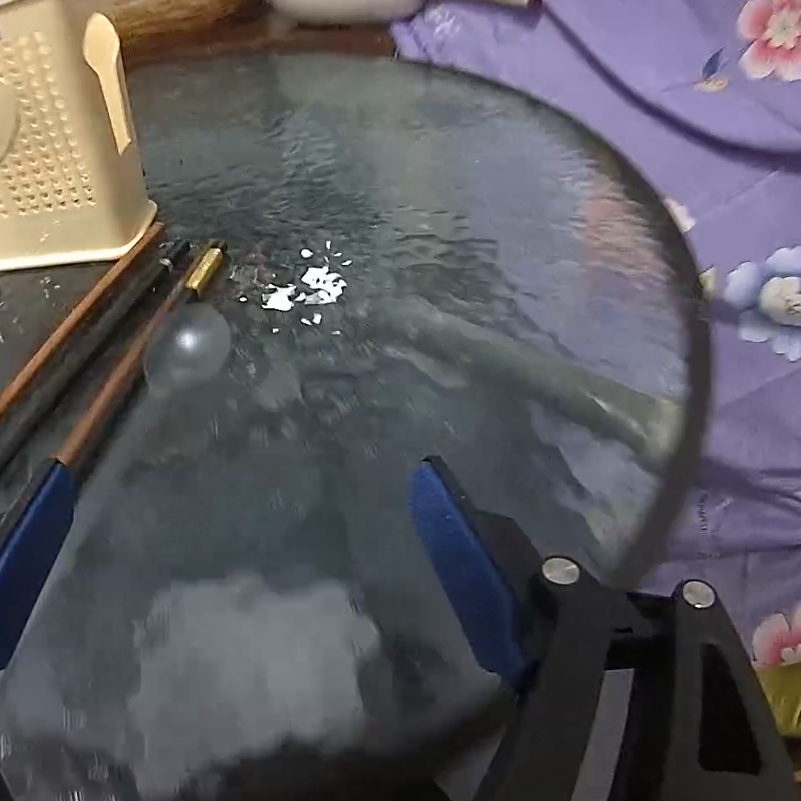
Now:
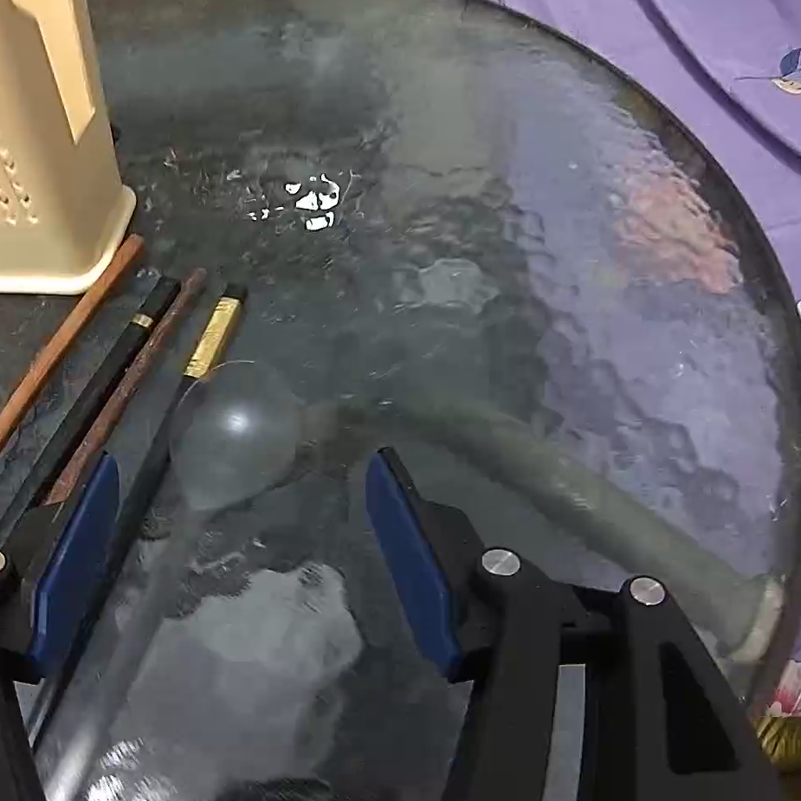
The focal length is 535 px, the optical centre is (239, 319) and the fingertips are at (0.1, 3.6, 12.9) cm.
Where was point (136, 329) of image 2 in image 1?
[159, 267]
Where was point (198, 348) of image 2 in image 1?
[196, 271]
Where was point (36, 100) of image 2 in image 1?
[99, 123]
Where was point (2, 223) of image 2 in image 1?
[70, 207]
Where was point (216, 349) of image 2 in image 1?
[208, 271]
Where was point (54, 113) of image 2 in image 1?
[108, 134]
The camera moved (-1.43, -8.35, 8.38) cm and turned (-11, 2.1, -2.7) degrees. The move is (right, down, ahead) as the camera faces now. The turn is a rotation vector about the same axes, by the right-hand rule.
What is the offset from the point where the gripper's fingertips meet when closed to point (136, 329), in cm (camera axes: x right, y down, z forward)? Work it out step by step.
Match in image 1: (159, 267)
Lens distortion: small
Without the rotation = (159, 267) rotated by (11, -2.1, 2.7) degrees = (140, 155)
Shift in y = 155 - 329 = -174 px
Pixels from centre = 155 - 319 = -164 px
Depth = (focal length * move down - pixels from centre * move ahead) / shift = (535 * (-8.35) - (-164) * 8.38) / (-174) = (-4467.25 - (-1374.32)) / (-174) = -3092.93 / (-174) = 17.8 cm
Right of the camera = (x - centre x) * depth / focal length = (136 - 239) * 17.8 / 535 = -3.4 cm
Down from the camera = (y - centre y) * depth / focal length = (329 - 319) * 17.8 / 535 = 0.3 cm
Offset = (right, down, depth) - fingertips = (-3.4, 0.3, 17.8) - (0.1, 3.6, 12.9) = (-3.5, -3.3, 4.9) cm
Between the fingers? no
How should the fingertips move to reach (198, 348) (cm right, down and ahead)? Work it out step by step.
Match in image 1: (196, 271)
Lens distortion: small
Without the rotation = (196, 271) rotated by (11, -2.1, 2.7) degrees = (179, 161)
Shift in y = 161 - 348 = -187 px
Pixels from centre = 161 - 319 = -158 px
Depth = (focal length * move down - pixels from centre * move ahead) / shift = (535 * (-8.35) - (-158) * 8.38) / (-187) = (-4467.25 - (-1324.04)) / (-187) = -3143.21 / (-187) = 16.8 cm
Right of the camera = (x - centre x) * depth / focal length = (198 - 239) * 16.8 / 535 = -1.3 cm
Down from the camera = (y - centre y) * depth / focal length = (348 - 319) * 16.8 / 535 = 0.9 cm
Offset = (right, down, depth) - fingertips = (-1.3, 0.9, 16.8) - (0.1, 3.6, 12.9) = (-1.4, -2.7, 3.9) cm
Between the fingers? no
